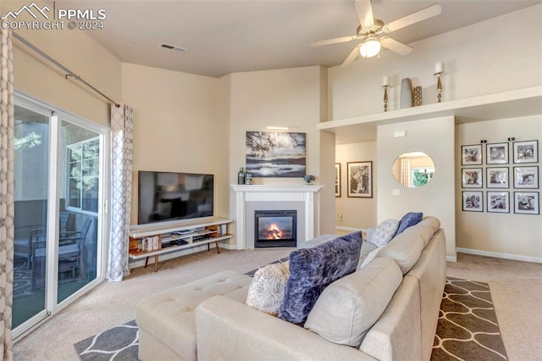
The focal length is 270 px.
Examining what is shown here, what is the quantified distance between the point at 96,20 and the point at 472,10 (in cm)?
497

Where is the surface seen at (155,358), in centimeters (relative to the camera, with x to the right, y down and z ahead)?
(-76, 116, 173)

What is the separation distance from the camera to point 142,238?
393 cm

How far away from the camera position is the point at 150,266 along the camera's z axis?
163 inches

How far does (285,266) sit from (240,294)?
59cm

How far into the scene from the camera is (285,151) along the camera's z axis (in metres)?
5.30

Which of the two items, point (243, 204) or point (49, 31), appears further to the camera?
point (243, 204)

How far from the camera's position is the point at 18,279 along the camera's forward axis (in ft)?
7.70

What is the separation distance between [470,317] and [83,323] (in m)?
3.64

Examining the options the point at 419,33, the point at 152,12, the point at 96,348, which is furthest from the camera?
the point at 419,33

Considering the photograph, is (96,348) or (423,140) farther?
(423,140)

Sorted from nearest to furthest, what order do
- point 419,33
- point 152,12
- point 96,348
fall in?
point 96,348, point 152,12, point 419,33

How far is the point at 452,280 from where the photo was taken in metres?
3.50

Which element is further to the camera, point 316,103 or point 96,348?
point 316,103

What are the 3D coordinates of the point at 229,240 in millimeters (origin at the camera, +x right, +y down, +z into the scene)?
(-828, 1179, 5234)

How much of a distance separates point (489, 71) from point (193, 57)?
472 centimetres

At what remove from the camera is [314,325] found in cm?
115

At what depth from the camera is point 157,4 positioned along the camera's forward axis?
10.1 ft

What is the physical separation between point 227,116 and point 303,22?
2.30 m

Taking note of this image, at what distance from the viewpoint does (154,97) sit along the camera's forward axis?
4.58 metres

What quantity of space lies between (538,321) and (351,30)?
4.01 m

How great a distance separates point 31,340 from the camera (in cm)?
219

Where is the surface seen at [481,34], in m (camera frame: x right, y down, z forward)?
(3.27, -2.27, 4.12)
